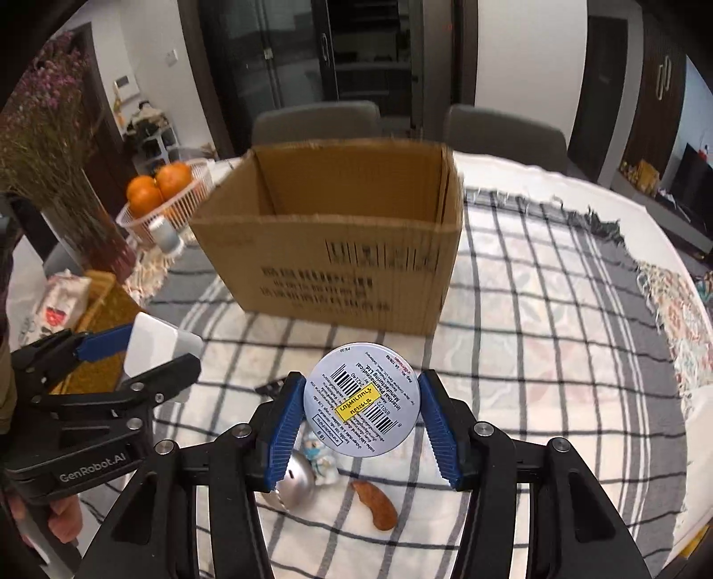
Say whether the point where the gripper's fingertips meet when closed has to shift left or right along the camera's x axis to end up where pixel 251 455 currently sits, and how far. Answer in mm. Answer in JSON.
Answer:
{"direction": "left", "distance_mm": 34}

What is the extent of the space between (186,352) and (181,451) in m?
0.077

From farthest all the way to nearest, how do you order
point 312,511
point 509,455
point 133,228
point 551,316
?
point 133,228, point 551,316, point 312,511, point 509,455

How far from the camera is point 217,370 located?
0.278 metres

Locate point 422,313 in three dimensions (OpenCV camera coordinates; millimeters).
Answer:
(56, 7, 245)

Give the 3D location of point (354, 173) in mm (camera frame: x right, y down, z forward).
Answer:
(-7, -153, 289)

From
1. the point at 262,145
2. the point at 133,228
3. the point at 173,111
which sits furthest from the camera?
the point at 173,111

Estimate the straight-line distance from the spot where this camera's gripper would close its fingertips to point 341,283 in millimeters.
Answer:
116

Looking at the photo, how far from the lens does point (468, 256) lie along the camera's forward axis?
0.351m

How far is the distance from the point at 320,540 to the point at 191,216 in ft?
1.026

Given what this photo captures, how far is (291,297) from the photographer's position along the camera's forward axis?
0.269 m

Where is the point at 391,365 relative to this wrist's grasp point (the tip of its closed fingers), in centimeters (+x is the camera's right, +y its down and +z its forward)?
(1.1, -1.3, -2.1)

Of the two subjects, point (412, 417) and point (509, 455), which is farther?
point (412, 417)

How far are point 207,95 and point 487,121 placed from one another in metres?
1.604

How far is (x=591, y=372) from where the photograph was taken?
0.768 feet

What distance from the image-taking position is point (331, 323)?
0.299 meters

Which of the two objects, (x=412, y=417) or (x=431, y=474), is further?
(x=431, y=474)

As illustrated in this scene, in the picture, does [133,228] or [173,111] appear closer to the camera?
[133,228]

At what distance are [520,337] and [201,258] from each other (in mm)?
474

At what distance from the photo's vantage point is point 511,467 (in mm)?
58

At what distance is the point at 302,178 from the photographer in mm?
306

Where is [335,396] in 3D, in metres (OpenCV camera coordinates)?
(-0.010, 0.037, 0.108)

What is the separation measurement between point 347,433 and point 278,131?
2.501 ft

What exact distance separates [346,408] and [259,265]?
171mm

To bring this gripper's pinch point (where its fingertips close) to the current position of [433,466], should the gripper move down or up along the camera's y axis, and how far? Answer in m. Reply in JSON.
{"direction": "down", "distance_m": 0.106}

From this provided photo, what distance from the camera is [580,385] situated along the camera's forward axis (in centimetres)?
22.8

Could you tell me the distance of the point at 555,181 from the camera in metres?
0.489
